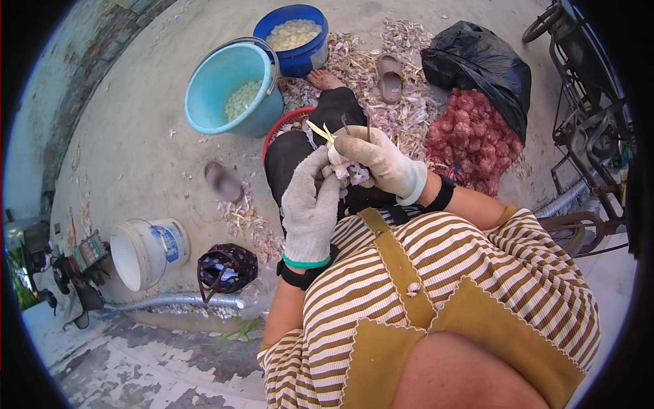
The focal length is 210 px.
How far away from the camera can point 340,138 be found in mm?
218

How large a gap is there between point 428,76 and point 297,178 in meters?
0.779

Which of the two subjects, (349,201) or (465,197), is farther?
(349,201)

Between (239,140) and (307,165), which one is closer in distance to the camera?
(307,165)

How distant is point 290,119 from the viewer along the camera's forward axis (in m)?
0.699

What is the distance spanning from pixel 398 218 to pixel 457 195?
0.098 metres

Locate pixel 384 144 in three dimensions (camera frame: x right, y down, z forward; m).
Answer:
(0.075, -0.076, 0.240)

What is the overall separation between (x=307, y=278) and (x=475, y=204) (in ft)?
0.864

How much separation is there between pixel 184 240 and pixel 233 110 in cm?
65.8

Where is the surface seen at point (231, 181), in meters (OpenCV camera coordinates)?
(-0.386, -0.109, 0.829)

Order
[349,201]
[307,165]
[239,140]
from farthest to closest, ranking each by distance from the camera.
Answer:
[239,140], [349,201], [307,165]

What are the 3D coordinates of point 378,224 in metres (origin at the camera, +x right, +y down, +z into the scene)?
(0.089, 0.027, 0.324)

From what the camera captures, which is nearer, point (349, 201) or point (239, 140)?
point (349, 201)

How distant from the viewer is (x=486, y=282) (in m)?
0.131

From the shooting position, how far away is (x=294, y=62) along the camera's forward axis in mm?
620

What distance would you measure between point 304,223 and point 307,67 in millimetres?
682

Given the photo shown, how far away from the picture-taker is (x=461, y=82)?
51.7cm

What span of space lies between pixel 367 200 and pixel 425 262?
0.208m

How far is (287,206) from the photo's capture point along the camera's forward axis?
246 mm

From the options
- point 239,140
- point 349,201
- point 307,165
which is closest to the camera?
point 307,165

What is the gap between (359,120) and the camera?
44.7cm

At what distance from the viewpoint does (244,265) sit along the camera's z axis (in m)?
0.770

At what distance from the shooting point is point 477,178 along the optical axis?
697 mm
